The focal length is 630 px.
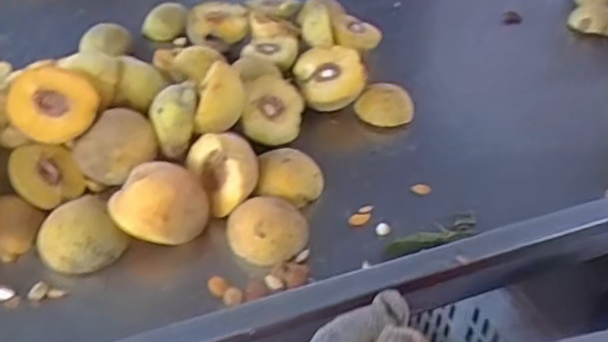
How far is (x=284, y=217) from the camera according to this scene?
0.52m

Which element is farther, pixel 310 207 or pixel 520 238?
pixel 310 207

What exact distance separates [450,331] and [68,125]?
1.700 feet

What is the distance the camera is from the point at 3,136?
1.778ft

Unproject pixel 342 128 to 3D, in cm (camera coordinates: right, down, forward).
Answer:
(4.1, -4.6, 67.8)

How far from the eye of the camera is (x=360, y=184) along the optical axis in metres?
0.67

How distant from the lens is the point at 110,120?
1.771 ft

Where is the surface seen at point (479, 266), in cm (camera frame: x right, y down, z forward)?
(12.7, 6.9, 45.5)

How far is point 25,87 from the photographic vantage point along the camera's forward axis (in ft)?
1.75

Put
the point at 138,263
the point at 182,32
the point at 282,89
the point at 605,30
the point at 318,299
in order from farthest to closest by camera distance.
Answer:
the point at 605,30, the point at 182,32, the point at 282,89, the point at 138,263, the point at 318,299

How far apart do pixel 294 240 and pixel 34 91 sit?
0.824 feet

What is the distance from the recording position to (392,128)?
0.67 meters

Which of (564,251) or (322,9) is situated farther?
(322,9)

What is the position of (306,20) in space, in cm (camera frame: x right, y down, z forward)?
(0.4, -18.6, 77.5)

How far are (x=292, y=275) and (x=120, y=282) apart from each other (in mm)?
136

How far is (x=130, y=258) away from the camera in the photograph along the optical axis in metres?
0.51

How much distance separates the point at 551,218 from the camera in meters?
0.48

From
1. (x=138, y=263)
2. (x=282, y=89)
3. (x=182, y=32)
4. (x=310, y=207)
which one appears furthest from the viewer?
(x=182, y=32)

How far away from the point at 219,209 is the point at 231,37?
328mm

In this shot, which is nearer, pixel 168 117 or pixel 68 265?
pixel 68 265

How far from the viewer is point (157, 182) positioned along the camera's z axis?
0.50m

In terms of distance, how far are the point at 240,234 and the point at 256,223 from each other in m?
0.02

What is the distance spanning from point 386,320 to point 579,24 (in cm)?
70.4
